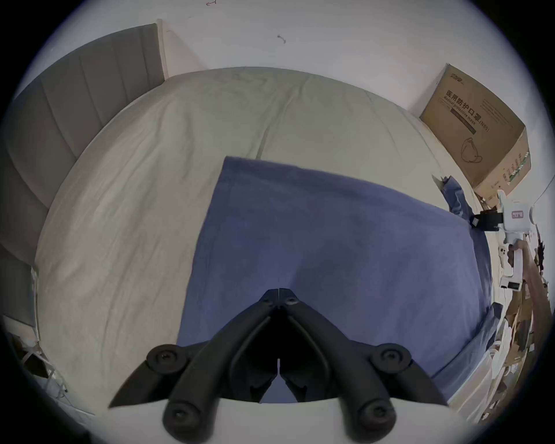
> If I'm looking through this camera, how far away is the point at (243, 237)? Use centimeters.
15.6
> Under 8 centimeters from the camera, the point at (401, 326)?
No.
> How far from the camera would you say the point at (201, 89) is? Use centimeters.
34.7
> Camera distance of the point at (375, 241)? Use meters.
0.171
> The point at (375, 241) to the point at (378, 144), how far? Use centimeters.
24.2
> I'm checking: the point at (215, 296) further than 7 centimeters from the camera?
Yes.
